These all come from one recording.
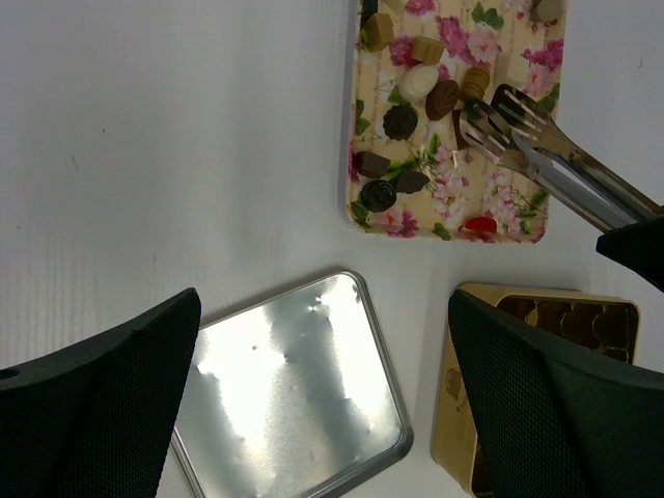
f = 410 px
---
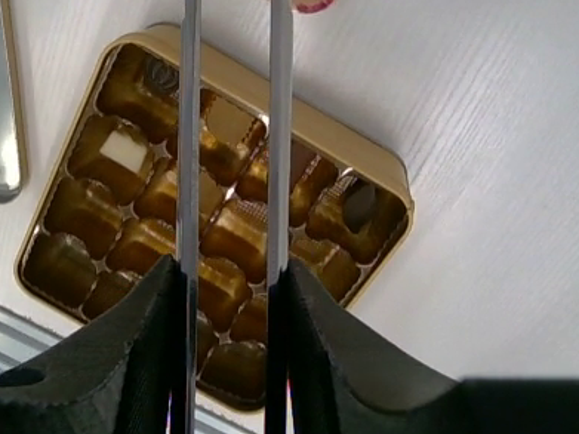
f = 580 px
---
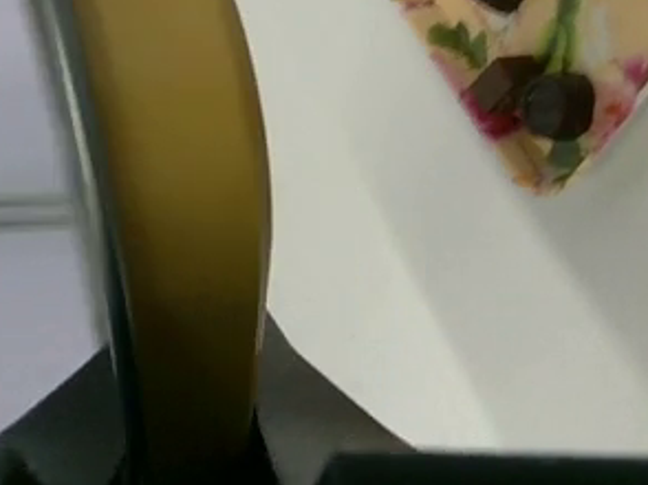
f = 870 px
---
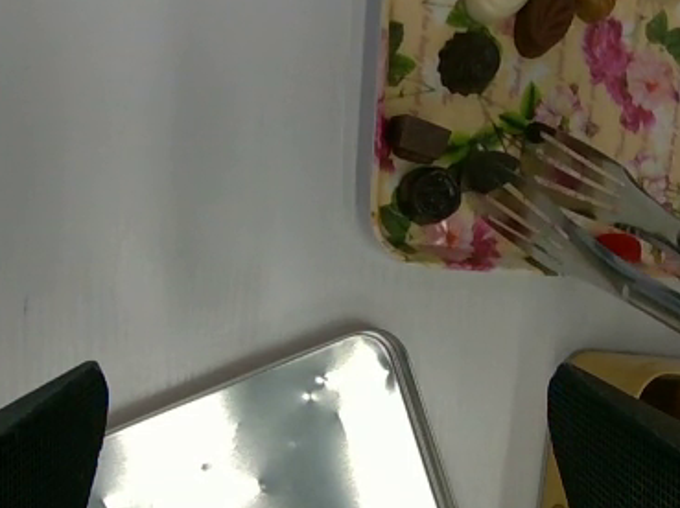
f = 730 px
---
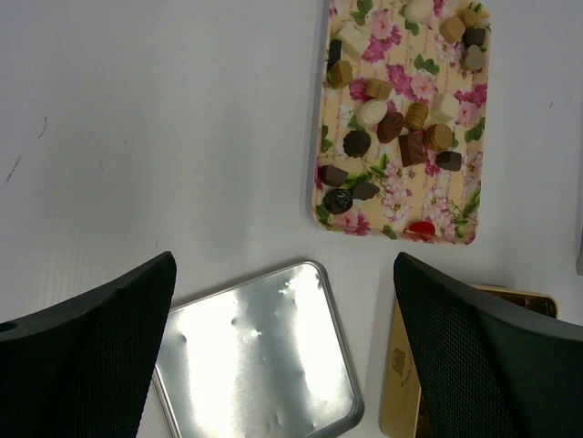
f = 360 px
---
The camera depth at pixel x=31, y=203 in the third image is 85.8 cm.
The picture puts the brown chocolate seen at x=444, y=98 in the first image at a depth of 34.7 cm.
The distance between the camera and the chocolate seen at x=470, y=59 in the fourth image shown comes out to 34.2 cm.
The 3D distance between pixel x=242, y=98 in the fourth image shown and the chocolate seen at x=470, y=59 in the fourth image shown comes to 10.9 cm.
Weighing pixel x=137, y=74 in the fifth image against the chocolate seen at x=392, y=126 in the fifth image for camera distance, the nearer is pixel x=137, y=74 in the fifth image.
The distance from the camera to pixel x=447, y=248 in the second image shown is 36.6 cm.
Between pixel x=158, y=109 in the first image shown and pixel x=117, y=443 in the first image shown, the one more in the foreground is pixel x=117, y=443 in the first image shown.
